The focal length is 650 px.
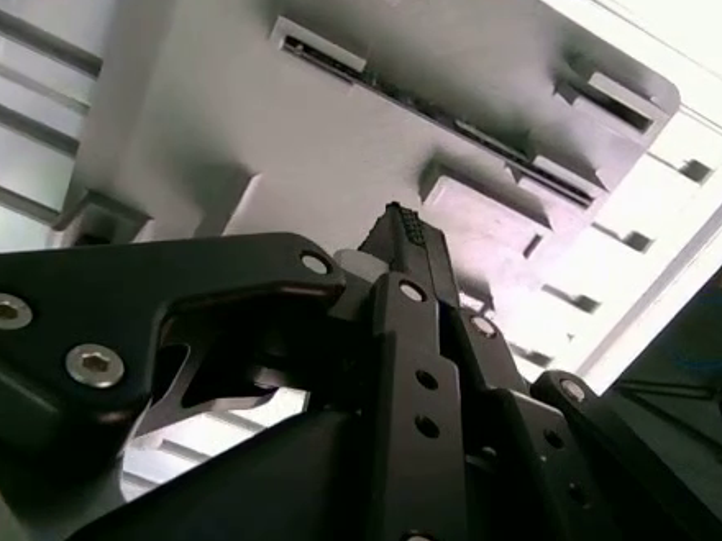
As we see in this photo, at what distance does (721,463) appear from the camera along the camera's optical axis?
1.49m

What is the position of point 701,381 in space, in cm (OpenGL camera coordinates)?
(67.3, -21.9, -127.6)

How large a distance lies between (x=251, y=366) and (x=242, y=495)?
4.6 cm

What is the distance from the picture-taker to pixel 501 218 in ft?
0.93

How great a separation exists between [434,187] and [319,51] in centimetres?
7.3

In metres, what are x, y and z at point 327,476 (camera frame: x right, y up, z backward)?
(-0.004, -0.026, -0.081)

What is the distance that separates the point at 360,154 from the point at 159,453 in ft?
0.75

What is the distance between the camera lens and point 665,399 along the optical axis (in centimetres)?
129.0

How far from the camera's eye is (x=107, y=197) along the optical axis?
296mm

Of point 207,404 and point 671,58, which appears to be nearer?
point 207,404

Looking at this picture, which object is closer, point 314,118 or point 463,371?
point 463,371

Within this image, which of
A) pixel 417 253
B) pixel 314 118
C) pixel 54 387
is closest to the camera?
pixel 54 387

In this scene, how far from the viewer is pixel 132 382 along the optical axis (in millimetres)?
76

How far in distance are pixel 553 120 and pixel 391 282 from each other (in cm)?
17.6

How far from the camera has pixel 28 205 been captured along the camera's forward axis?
0.31 meters

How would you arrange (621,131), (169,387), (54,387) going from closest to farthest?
(54,387) → (169,387) → (621,131)

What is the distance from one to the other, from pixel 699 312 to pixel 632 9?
111.6cm

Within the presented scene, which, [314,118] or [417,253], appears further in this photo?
[314,118]

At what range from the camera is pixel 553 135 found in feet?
0.90

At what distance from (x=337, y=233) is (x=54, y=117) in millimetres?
135

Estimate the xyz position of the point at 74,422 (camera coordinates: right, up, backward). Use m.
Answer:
(-0.031, -0.016, -0.069)

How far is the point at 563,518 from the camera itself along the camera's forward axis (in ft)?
0.26

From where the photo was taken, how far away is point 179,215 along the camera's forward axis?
300 millimetres
